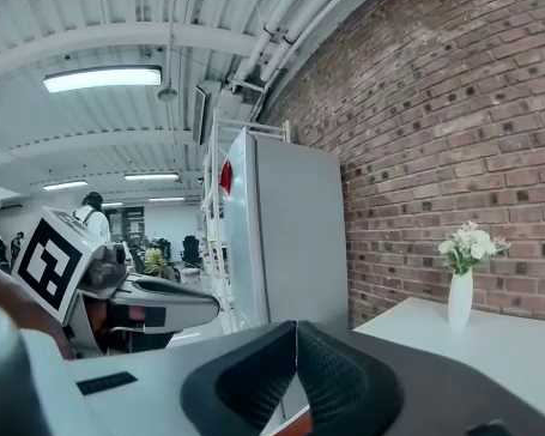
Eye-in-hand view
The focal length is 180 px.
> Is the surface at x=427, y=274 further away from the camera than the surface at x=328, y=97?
No
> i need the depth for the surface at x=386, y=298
759 millimetres
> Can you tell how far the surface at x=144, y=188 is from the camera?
4132 millimetres
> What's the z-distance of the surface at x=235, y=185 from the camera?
849 millimetres
